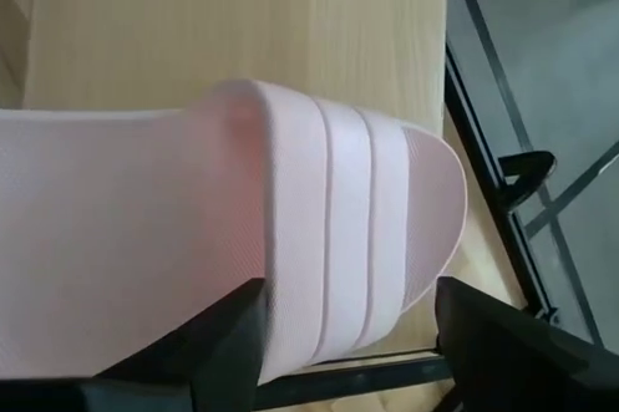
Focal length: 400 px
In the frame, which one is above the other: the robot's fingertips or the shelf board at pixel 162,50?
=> The shelf board at pixel 162,50.
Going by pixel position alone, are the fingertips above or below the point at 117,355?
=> Above.
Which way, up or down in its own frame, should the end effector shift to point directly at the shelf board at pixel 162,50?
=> Up.
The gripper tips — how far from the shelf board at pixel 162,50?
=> 0.125 meters.
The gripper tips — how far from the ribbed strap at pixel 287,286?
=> 0.019 meters.
